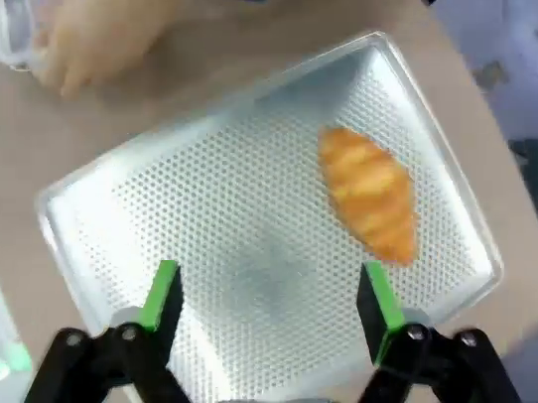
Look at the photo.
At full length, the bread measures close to 12.6cm.
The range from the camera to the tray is 33.5cm.
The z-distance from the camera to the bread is 29.2cm.
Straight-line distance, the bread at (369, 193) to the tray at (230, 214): 12.9cm.
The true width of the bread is 7.3cm.
